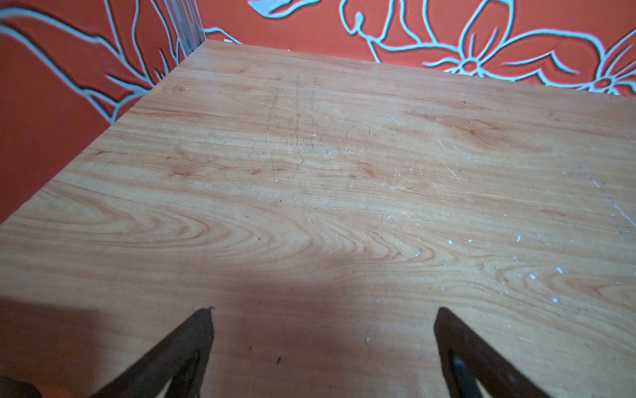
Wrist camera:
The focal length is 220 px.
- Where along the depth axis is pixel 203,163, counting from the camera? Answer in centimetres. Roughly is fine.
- That's 23 centimetres.
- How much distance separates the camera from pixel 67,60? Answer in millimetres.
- It's about 244 millimetres away.
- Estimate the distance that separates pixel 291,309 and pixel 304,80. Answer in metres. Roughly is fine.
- 0.30 metres or so.
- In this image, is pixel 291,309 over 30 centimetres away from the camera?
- no
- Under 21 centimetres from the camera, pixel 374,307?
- yes
